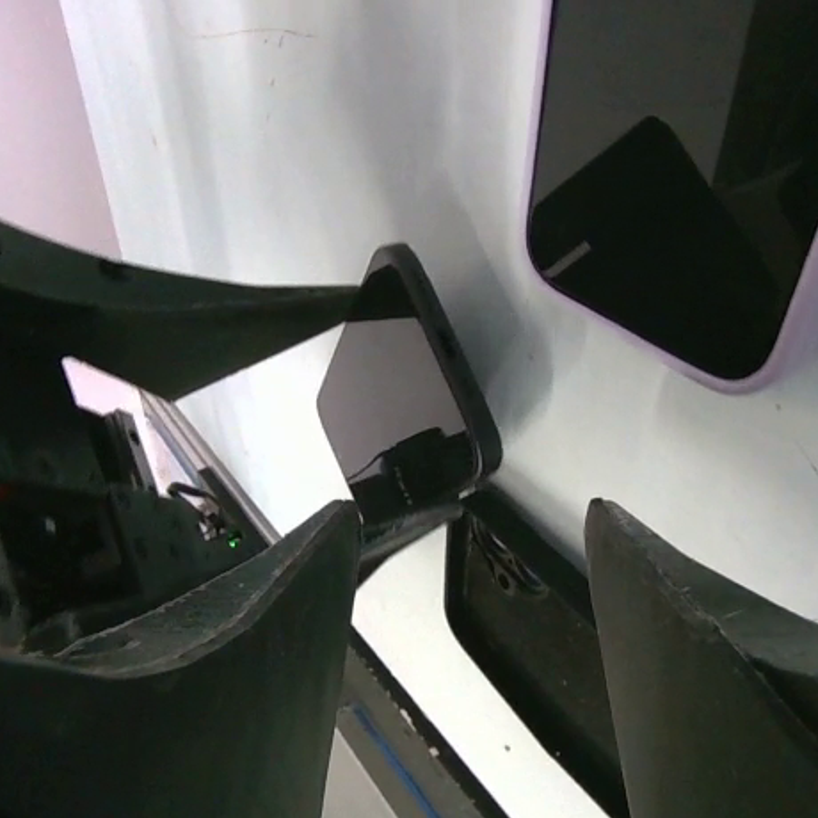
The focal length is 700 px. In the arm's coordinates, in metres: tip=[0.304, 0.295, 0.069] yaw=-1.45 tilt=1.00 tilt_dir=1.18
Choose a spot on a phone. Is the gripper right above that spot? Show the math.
Phone: at (721, 137)
Where the gripper would land: (643, 424)
Gap right in the image ≈ 0.021 m
Gap up in the image ≈ 0.071 m
Image right, in the arm's axes = (cos(yaw), sin(yaw)) = (cos(-1.45), sin(-1.45)) = (0.121, -0.993)
Image up, in the arm's axes = (-sin(yaw), cos(yaw)) = (0.993, 0.121)
Move = gap right · image right + gap up · image up = 0.021 · (0.121, -0.993) + 0.071 · (0.993, 0.121) = (0.073, -0.012) m
New position = tip + move = (0.304, 0.295) + (0.073, -0.012) = (0.377, 0.283) m
Length of the move = √(0.073² + (-0.012)²) = 0.074 m
Lined up (within 0.02 m)? 0.074 ≥ 0.02, so no
